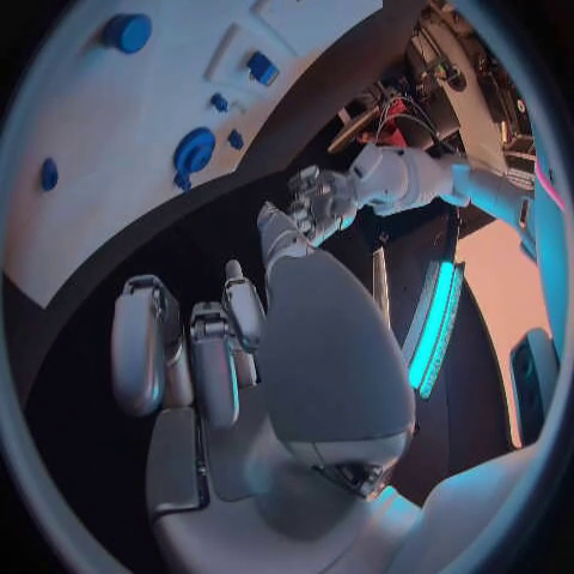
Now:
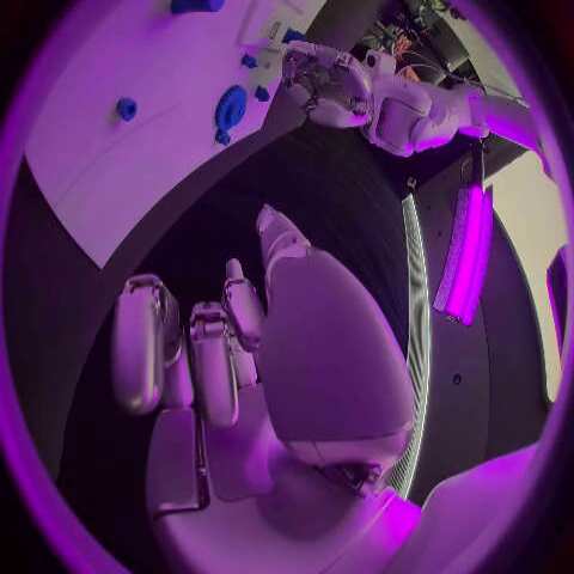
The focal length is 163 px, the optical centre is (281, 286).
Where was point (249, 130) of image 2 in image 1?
[219, 173]
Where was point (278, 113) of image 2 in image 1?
[252, 159]
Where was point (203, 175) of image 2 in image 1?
[162, 214]
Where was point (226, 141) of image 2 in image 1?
[186, 186]
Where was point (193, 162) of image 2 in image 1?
[146, 204]
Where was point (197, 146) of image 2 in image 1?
[152, 189]
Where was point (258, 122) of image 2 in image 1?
[231, 166]
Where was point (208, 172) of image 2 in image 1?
[168, 212]
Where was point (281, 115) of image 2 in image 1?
[259, 160]
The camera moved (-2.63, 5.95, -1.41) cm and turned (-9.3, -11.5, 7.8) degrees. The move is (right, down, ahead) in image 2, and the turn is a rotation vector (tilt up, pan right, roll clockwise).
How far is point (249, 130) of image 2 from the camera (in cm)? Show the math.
Match in image 1: (219, 173)
Lens distortion: too large to triangulate
Estimated depth ~ 28.9 cm
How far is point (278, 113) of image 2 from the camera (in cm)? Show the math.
Match in image 1: (252, 159)
Lens distortion: too large to triangulate
Estimated depth ~ 34.2 cm
